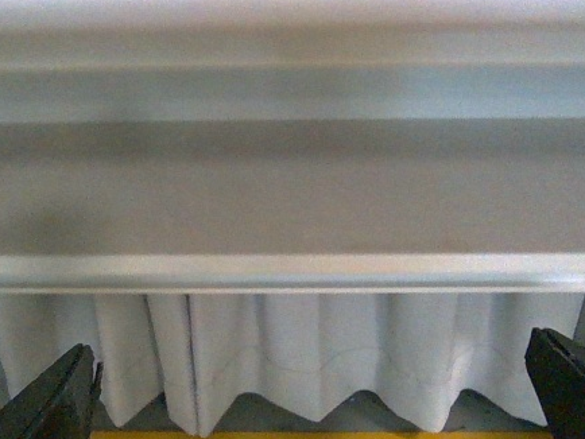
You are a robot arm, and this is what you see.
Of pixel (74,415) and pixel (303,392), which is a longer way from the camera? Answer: pixel (303,392)
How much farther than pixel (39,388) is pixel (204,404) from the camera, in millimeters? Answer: 680 millimetres
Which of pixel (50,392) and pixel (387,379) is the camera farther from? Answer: pixel (387,379)
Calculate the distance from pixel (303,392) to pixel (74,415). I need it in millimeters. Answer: 737 millimetres
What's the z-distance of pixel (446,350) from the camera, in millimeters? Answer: 820 millimetres
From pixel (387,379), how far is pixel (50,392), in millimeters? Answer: 771 millimetres
